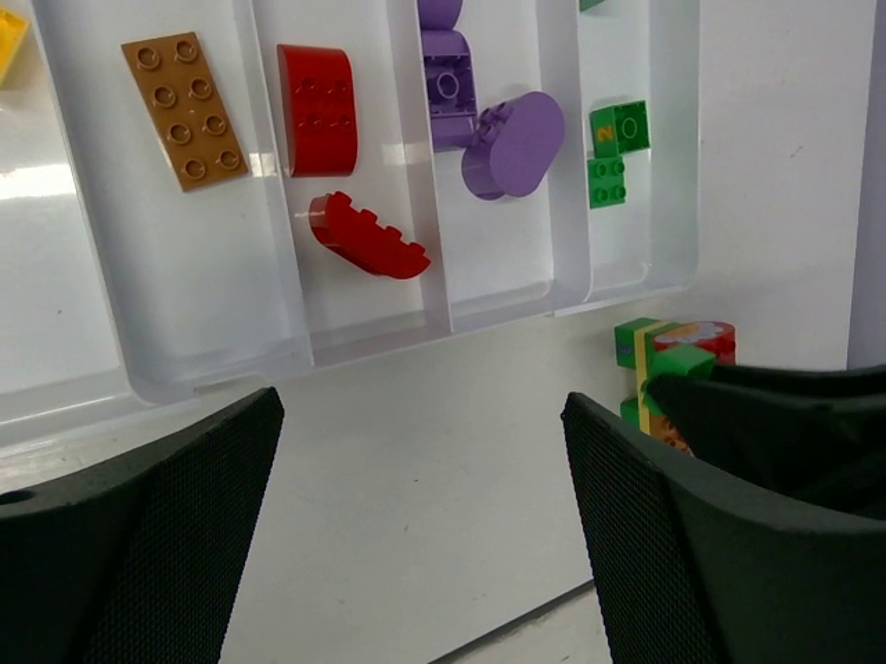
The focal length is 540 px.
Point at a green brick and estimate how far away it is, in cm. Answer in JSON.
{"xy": [604, 172], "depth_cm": 35.3}
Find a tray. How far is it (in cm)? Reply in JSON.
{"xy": [211, 284], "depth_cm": 26.7}
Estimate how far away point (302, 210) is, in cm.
28.3
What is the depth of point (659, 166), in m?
0.39
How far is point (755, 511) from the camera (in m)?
0.07
